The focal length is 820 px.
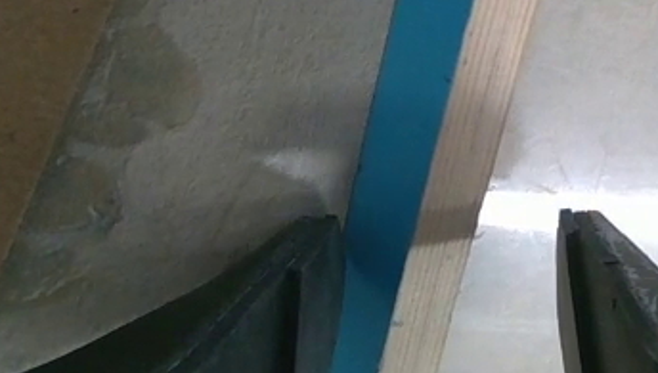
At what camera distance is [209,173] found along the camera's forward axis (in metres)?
0.138

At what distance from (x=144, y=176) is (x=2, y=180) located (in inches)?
0.77

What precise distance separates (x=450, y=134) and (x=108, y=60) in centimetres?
5.5

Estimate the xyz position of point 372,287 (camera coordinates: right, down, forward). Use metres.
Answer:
(0.008, 0.018, 0.155)

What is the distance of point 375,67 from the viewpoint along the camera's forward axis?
14.3cm

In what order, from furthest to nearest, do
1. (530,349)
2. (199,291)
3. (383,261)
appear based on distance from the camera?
(530,349) → (383,261) → (199,291)

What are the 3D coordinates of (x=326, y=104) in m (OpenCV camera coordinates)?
(0.000, -0.014, 0.142)

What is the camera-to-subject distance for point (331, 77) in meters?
0.139

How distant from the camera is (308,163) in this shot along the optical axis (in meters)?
0.147

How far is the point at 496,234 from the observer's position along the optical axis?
0.181 meters

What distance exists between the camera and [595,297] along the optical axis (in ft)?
0.368

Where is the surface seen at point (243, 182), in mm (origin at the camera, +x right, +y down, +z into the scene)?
(-13, -1, 142)

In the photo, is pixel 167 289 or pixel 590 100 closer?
pixel 167 289

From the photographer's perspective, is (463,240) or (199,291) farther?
(463,240)

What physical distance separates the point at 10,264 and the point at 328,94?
0.053m

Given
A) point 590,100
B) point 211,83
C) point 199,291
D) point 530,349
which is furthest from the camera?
point 530,349

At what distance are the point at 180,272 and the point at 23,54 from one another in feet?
0.154

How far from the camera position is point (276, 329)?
0.355 ft

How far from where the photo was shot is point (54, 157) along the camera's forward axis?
125 mm

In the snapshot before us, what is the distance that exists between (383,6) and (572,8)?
4.5cm

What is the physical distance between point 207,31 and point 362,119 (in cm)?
3.4

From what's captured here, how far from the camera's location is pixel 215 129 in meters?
0.135

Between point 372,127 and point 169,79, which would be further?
point 372,127
